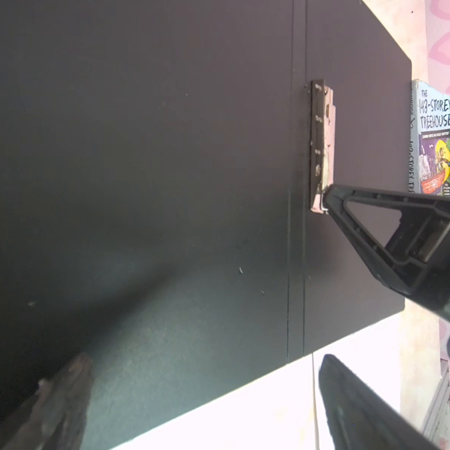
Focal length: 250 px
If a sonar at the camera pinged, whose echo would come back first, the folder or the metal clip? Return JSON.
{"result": "the folder"}
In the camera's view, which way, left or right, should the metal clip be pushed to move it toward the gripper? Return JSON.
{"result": "left"}
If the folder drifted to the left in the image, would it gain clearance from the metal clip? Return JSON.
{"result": "yes"}
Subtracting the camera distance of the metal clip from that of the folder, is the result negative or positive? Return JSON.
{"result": "negative"}
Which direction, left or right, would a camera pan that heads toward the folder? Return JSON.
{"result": "left"}
